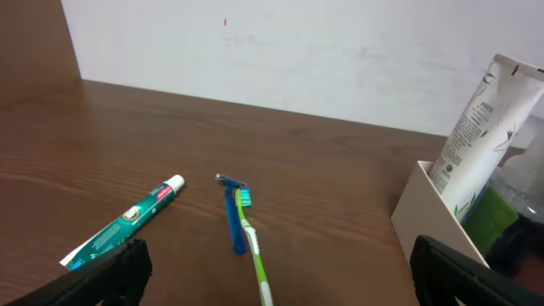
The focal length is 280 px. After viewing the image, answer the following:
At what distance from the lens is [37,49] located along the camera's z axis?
0.551 m

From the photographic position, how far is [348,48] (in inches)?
20.87

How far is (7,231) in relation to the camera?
0.284 m

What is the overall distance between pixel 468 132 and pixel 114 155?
1.486 ft

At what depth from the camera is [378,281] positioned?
0.915ft

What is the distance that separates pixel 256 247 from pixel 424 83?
471 mm

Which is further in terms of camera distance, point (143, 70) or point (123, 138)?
point (143, 70)

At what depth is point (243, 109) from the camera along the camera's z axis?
1.998 ft

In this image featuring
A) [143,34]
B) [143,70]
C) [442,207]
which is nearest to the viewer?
[442,207]

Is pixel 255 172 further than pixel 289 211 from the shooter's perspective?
Yes

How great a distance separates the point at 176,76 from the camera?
0.616 m

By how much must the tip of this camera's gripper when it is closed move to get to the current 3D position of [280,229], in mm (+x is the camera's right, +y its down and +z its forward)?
(8, 55, 230)

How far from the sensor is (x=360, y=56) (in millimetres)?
535

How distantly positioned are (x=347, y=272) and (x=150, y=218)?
0.227 meters

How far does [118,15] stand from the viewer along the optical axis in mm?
565

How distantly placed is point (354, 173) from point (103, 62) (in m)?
0.602

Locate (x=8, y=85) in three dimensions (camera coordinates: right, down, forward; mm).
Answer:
(-503, -129, 518)

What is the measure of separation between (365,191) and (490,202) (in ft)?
0.513

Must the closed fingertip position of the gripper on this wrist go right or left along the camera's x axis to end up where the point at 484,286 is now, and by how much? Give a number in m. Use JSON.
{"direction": "right", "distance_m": 0.050}

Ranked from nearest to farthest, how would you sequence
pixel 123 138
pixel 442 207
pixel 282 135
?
pixel 442 207 < pixel 123 138 < pixel 282 135

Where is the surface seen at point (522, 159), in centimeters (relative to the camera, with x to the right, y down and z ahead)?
(22.6, 0.5, 24.9)

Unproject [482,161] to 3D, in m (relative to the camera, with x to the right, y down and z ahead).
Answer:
(0.184, 0.007, 0.241)

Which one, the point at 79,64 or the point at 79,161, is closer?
the point at 79,161

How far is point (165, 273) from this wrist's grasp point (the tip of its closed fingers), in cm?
21.2

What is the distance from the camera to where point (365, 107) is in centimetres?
58.8

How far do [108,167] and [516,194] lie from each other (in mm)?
478

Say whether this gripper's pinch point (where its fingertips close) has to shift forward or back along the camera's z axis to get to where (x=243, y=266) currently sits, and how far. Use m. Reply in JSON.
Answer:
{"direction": "forward", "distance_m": 0.183}
